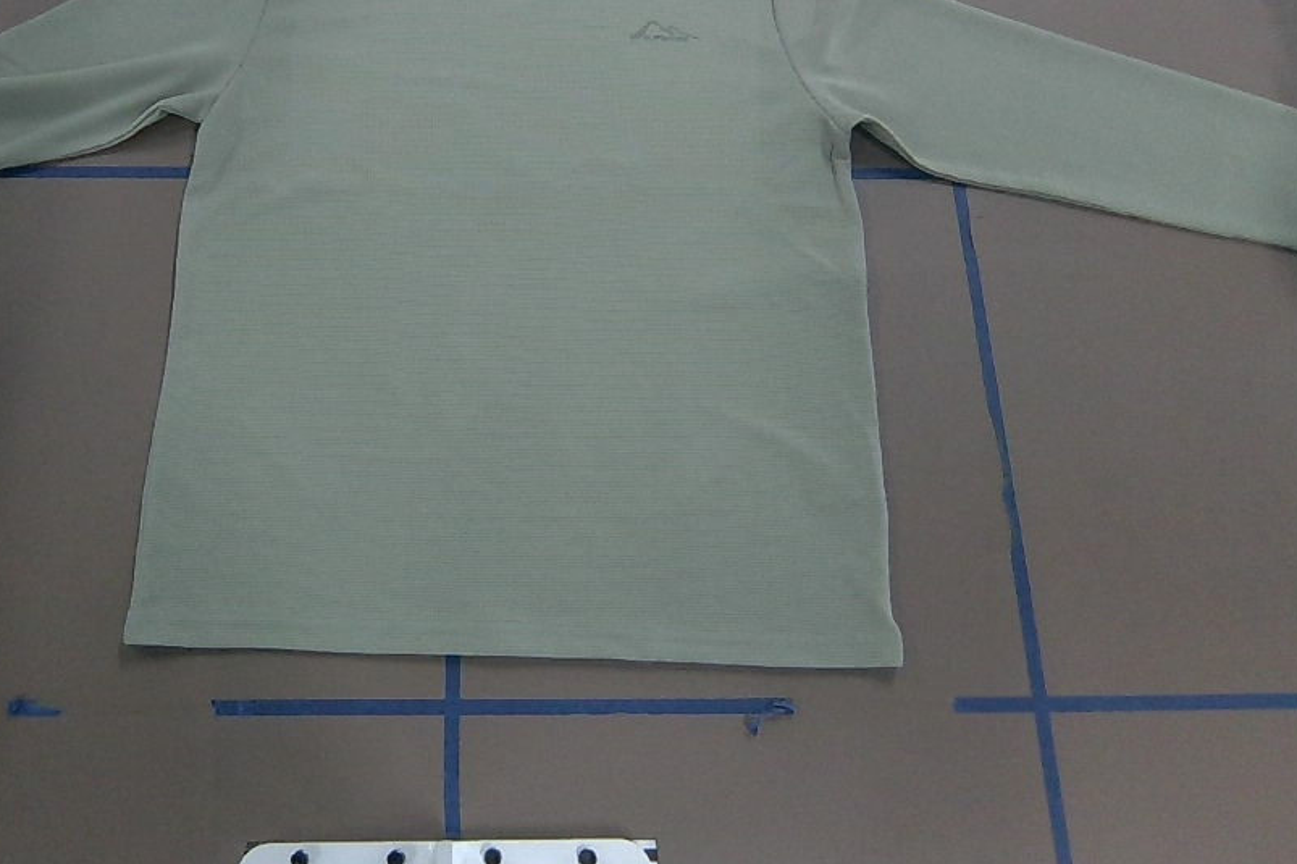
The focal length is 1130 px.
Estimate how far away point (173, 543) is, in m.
0.79
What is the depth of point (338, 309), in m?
0.86
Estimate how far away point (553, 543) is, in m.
0.80
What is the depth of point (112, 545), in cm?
79.2
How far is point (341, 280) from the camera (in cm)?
86.2
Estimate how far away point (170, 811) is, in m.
0.73
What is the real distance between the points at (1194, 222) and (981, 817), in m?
0.49
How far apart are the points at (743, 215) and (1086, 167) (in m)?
0.28
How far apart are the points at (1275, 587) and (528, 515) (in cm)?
52.5
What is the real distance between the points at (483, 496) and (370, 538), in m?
0.09
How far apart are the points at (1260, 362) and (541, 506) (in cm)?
55.5
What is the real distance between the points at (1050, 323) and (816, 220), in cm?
19.0
